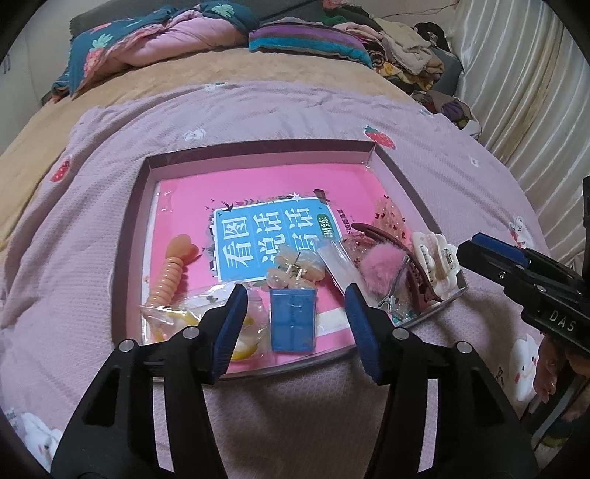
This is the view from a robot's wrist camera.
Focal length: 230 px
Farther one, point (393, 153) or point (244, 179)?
Point (393, 153)
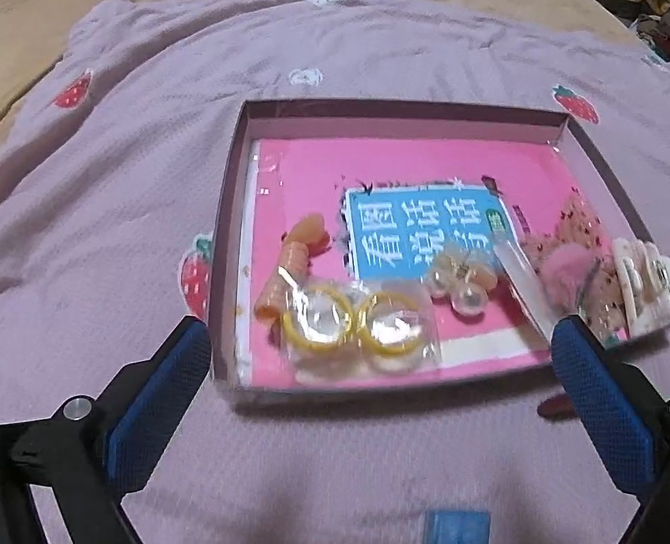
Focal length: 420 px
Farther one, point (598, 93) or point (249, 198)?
Point (598, 93)
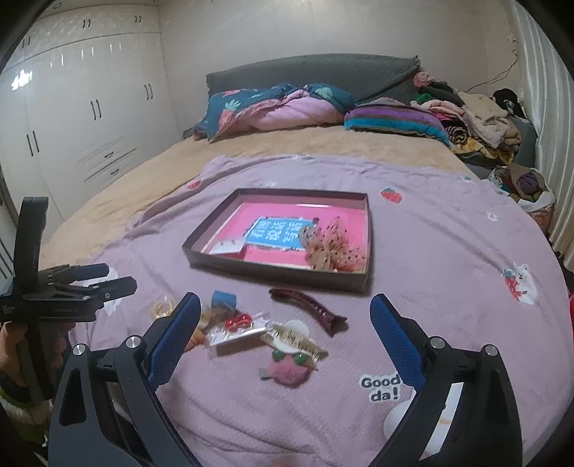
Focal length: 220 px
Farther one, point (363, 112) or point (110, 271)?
Point (363, 112)
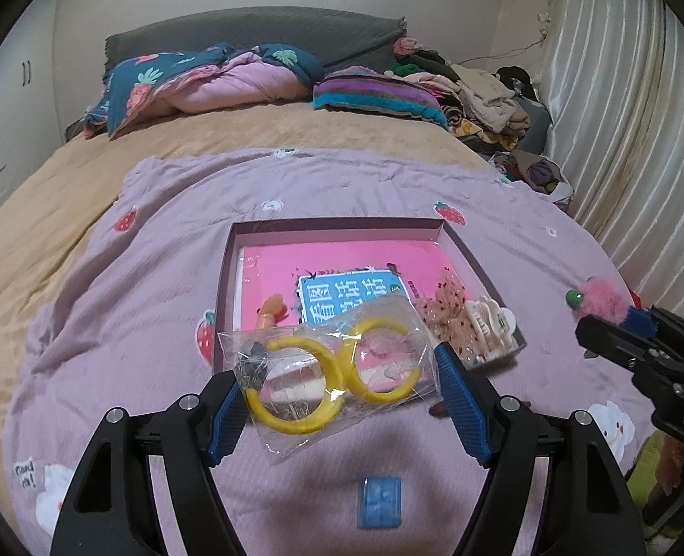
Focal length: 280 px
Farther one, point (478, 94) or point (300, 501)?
Point (478, 94)
